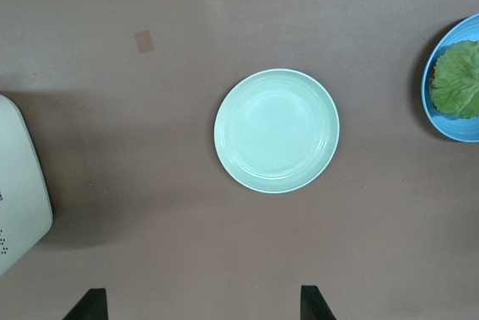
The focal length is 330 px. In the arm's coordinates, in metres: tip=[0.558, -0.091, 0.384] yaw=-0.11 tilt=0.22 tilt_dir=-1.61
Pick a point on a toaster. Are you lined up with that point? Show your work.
Toaster: pixel (2, 202)
Where the gripper would land: (216, 138)
Offset right in the picture ≈ -0.283 m
Offset up in the picture ≈ -0.055 m
Picture right, in the arm's axes = (cos(yaw), sin(yaw)) = (cos(-0.11), sin(-0.11)) = (0.994, -0.110)
Picture up, in the arm's axes = (-sin(yaw), cos(yaw)) = (0.110, 0.994)
Move = offset right · picture right + offset up · picture up = -0.283 · (0.994, -0.110) + (-0.055) · (0.110, 0.994) = (-0.287, -0.024) m
Target = tip + move = (0.558, -0.091) + (-0.287, -0.024) = (0.271, -0.115) m
Distance to move = √((-0.287)² + (-0.024)²) = 0.288 m
Lined up (within 0.02 m)? 0.288 ≥ 0.02, so no
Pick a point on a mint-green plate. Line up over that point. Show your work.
Mint-green plate: pixel (277, 120)
Where the gripper would land: (216, 138)
Offset right in the picture ≈ 0.100 m
Offset up in the picture ≈ 0.024 m
Picture right, in the arm's axes = (cos(yaw), sin(yaw)) = (cos(-0.11), sin(-0.11)) = (0.994, -0.110)
Picture up, in the arm's axes = (-sin(yaw), cos(yaw)) = (0.110, 0.994)
Move = offset right · picture right + offset up · picture up = 0.100 · (0.994, -0.110) + 0.024 · (0.110, 0.994) = (0.102, 0.013) m
Target = tip + move = (0.558, -0.091) + (0.102, 0.013) = (0.660, -0.078) m
Distance to move = √(0.102² + 0.013²) = 0.103 m
Already lined up (within 0.02 m)? 0.103 ≥ 0.02, so no
